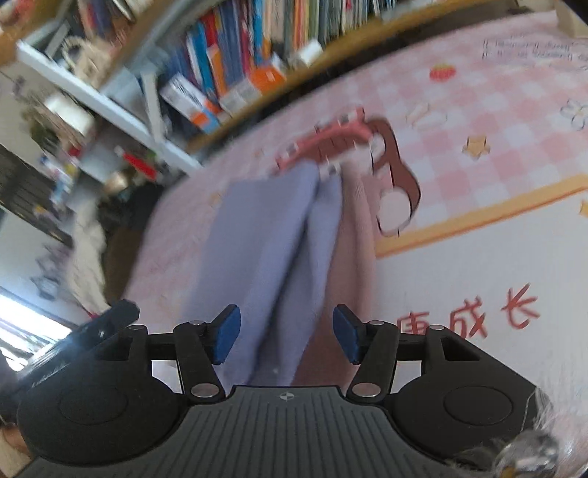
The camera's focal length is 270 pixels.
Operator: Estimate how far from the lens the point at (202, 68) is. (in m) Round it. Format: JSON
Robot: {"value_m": 0.46}
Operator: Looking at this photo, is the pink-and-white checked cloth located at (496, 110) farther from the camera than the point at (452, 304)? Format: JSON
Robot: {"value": true}
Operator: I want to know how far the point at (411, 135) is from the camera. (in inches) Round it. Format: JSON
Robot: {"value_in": 9}
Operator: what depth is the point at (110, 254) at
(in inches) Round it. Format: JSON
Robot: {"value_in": 25}
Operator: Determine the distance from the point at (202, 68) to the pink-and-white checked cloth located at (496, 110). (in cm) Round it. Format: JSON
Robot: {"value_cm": 53}
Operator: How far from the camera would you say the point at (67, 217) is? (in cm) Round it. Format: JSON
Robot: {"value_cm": 113}
